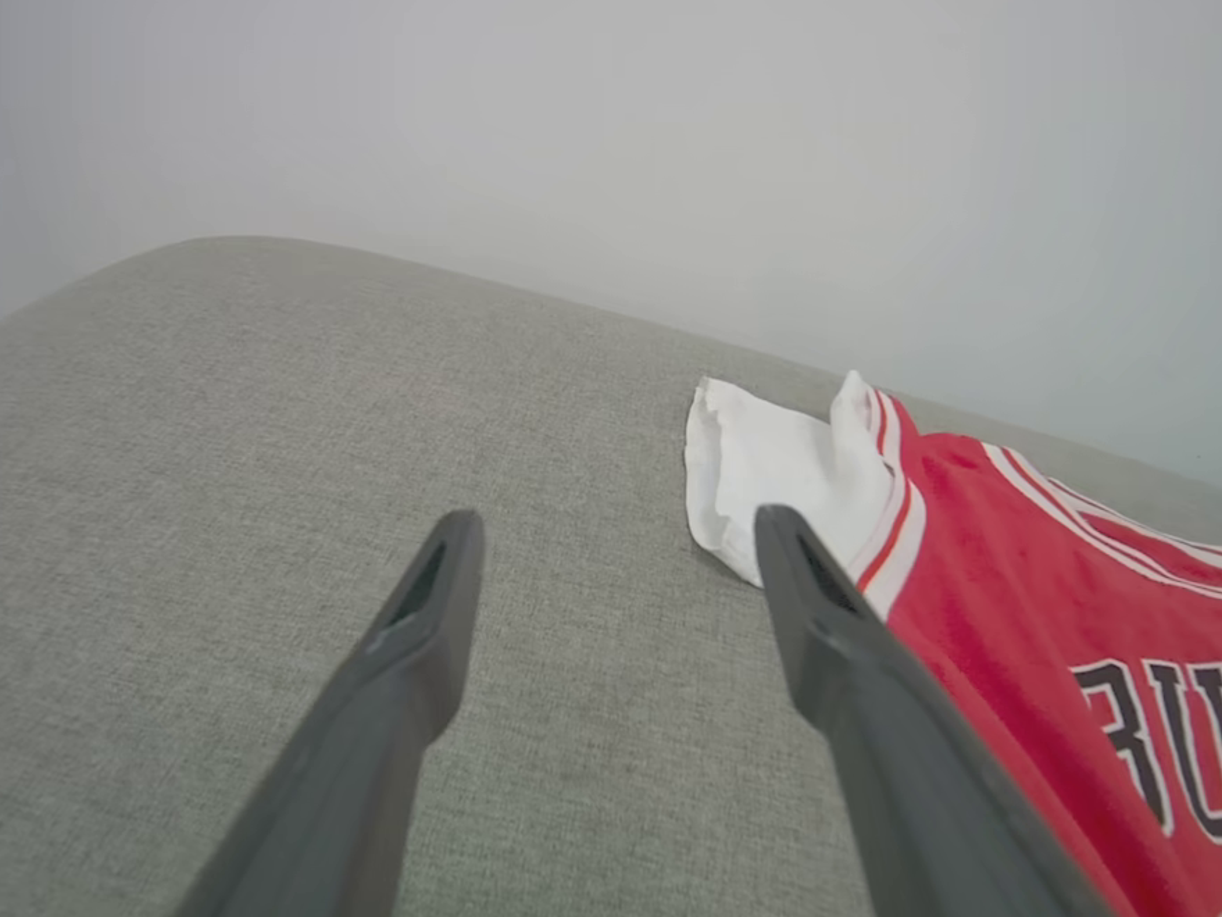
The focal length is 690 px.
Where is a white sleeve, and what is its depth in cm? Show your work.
Position in the image: (769, 456)
Edges: (687, 483), (894, 476)
Size in pixels = sqrt((894 - 687)**2 + (483 - 476)**2) = 207 px
True size ~ 9.0 cm
Depth = focal length * true size / size in pixels = 690 * 9.0 / 207 = 30.0 cm
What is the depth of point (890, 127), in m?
0.485
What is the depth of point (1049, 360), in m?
0.569
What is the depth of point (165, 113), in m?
0.548
